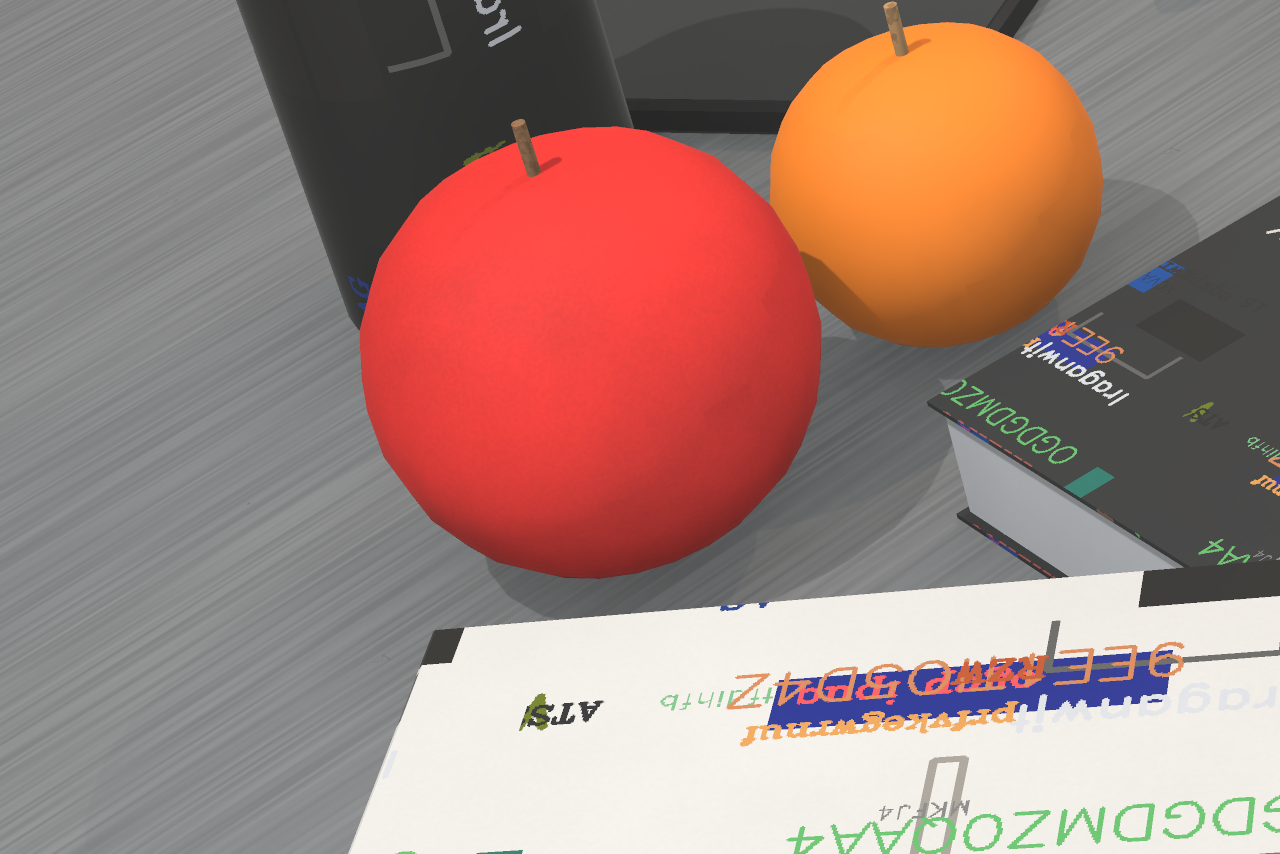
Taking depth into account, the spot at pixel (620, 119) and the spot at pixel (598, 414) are 13cm apart.
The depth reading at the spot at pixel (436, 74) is 73cm.
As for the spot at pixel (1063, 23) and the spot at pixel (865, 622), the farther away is the spot at pixel (1063, 23).
